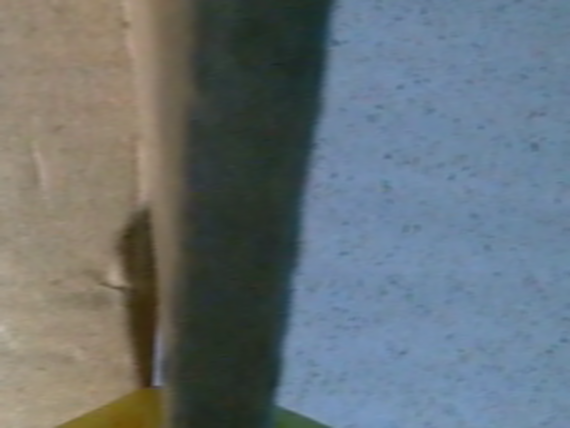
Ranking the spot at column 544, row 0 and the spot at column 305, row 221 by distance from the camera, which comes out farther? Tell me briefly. The spot at column 544, row 0 is more distant.
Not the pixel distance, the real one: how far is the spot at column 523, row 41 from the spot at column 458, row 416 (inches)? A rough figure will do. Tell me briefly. Around 9 inches, point to point.
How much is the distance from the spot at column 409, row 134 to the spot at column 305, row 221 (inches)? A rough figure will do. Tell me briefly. About 3 inches, straight-line.
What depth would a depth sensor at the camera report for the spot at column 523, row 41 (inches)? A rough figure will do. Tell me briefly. Somewhere near 17 inches.
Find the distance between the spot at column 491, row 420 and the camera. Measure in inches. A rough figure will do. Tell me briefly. The camera is 15 inches from the spot at column 491, row 420.
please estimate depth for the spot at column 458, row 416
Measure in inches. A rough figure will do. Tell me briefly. Depth: 15 inches.
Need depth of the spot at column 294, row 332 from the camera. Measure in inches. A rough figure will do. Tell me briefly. I'd estimate 14 inches.
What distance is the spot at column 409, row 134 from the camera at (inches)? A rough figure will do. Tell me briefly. 15 inches or so.
